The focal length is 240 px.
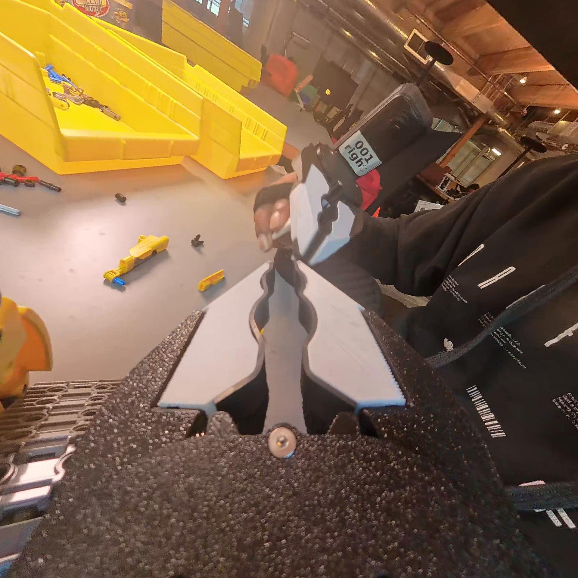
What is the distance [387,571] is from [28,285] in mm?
245

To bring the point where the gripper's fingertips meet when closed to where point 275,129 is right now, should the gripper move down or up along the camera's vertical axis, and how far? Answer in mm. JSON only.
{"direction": "up", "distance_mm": 342}

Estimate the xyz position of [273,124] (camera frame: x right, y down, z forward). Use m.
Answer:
(-0.034, -0.365, 0.540)

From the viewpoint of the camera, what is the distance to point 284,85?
112.07 inches

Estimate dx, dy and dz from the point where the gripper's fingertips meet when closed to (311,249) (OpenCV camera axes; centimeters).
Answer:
(1.6, -1.4, 2.1)

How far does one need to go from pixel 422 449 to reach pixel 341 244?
165 millimetres

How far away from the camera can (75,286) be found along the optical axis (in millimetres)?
187

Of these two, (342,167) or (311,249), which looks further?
(342,167)

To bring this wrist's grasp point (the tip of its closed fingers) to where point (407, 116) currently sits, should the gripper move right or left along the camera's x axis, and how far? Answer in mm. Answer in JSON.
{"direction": "right", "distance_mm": 100}

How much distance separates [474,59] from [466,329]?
7159 millimetres

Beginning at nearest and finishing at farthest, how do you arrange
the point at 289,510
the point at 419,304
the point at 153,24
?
the point at 289,510 < the point at 419,304 < the point at 153,24

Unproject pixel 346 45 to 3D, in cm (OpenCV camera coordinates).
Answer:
(109.6, -464.7, 463.5)

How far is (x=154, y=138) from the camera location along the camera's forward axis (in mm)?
308

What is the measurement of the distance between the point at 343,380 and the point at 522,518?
214 millimetres

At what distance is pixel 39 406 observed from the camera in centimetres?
9.3

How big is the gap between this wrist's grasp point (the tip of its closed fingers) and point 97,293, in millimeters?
157

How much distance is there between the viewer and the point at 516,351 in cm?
21.2

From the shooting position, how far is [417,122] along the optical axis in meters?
0.204

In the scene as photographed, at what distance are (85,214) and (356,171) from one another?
0.283 metres

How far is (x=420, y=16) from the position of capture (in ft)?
14.454

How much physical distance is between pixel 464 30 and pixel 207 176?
6.282 meters

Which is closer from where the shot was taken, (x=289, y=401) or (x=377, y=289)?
(x=289, y=401)

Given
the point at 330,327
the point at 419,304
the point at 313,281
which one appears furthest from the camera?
the point at 419,304

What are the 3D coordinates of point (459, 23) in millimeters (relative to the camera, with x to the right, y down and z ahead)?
(2898, -4501, 4113)

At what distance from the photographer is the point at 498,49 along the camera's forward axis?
4.293 m

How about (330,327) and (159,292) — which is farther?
(159,292)

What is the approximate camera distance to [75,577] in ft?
0.119
